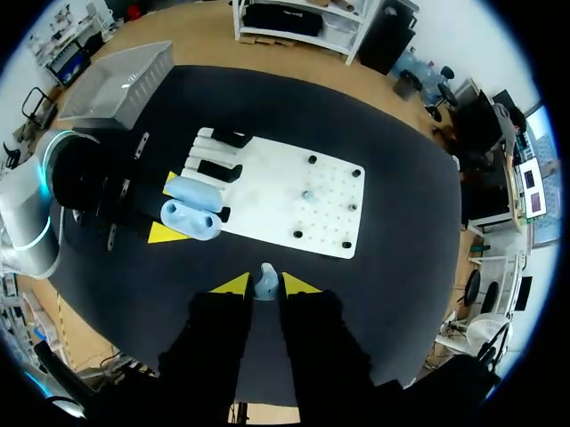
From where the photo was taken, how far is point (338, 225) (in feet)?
0.923

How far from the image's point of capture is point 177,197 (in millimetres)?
134

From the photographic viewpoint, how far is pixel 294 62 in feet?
4.224

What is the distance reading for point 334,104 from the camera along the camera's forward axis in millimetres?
332

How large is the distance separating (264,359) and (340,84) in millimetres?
1771

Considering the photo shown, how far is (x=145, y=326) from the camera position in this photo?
0.227 meters

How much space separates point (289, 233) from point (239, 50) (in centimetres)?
184.8

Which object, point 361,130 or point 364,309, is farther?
point 361,130

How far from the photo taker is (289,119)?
1.031 feet

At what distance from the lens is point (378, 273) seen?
277 millimetres

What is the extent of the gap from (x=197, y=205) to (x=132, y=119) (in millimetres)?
325

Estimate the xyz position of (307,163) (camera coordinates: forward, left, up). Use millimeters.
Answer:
(296, -56, 72)

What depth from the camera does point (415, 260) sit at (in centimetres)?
28.6

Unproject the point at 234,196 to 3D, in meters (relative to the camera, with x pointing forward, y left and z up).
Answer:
(0.276, 0.057, 0.017)

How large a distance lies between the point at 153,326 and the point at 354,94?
5.857 feet

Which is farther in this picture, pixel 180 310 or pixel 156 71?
pixel 156 71

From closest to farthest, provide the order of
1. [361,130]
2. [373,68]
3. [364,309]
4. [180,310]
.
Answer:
[180,310] → [364,309] → [361,130] → [373,68]

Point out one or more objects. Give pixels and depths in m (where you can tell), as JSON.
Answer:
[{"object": "white board", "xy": [267, 191], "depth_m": 0.281}, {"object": "earbud", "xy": [264, 277]}]
